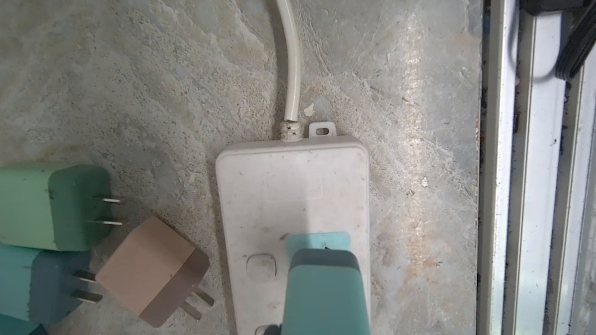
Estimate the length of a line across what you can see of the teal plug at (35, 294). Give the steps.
Actual span: about 4.0 cm
Edges: (31, 321), (42, 249)
Span in pixels = sqrt((42 - 31)^2 + (321 - 249)^2) = 73 px
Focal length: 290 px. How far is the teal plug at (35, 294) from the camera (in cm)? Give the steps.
Distance from the camera = focal length * actual span / span in pixels = 290 * 4.0 / 73 = 15.9 cm
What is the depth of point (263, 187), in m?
0.149
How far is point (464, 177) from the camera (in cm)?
18.5
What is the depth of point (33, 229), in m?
0.155
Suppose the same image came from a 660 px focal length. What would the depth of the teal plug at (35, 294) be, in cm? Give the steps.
Distance from the camera = focal length * actual span / span in pixels = 660 * 4.0 / 73 = 36.2 cm
